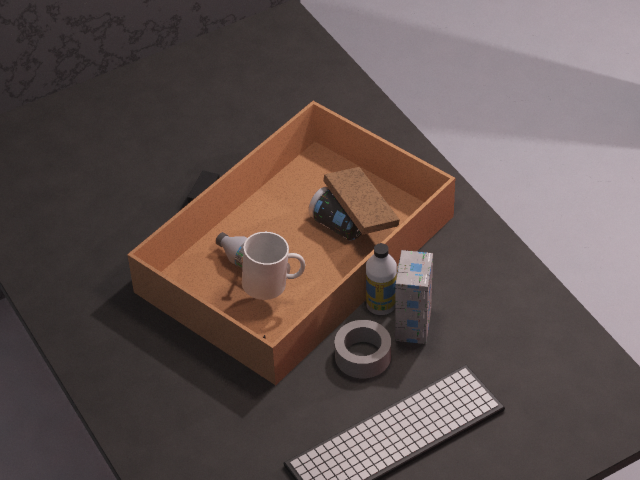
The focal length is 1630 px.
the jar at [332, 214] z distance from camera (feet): 11.5
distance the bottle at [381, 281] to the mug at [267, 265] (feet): 0.8
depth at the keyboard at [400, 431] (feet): 10.4
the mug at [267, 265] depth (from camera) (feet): 10.7
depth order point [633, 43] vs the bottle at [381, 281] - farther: point [633, 43]
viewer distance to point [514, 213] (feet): 14.5
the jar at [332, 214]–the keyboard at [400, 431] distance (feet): 1.8
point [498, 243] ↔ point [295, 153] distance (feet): 1.7
